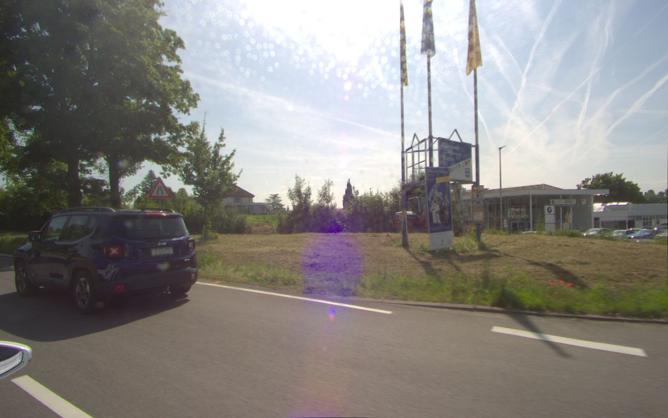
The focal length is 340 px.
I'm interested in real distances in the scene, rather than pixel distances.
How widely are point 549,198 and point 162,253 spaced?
64.8 metres

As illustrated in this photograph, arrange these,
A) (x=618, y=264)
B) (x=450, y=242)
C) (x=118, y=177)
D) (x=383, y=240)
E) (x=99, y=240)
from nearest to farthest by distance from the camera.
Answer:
(x=99, y=240)
(x=618, y=264)
(x=450, y=242)
(x=383, y=240)
(x=118, y=177)

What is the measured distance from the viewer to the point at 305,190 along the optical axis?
2991 centimetres

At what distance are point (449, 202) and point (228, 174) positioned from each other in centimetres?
1252

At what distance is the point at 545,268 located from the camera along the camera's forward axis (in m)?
8.39

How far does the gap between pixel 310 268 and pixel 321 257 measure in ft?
4.13

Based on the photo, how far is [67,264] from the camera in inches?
221

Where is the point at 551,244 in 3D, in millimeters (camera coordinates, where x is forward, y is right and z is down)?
(13885, 8821, 1128)

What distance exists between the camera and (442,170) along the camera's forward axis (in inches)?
520

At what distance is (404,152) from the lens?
16.1 metres

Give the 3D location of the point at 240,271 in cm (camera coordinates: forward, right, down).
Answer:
(924, -253, 145)

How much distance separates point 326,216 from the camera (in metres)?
28.8

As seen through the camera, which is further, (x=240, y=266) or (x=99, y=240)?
(x=240, y=266)

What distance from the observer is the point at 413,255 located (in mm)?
12798

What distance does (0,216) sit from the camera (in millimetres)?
35684

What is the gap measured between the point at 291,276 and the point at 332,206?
69.4 feet

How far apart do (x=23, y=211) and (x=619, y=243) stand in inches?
1863

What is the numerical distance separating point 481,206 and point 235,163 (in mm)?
13534

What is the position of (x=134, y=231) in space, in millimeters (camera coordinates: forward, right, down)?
(5080, -2970, 232)

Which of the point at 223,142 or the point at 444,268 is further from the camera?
the point at 223,142

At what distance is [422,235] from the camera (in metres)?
18.8

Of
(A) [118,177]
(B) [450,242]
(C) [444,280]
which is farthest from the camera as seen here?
(A) [118,177]

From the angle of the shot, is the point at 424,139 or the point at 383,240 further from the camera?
the point at 383,240
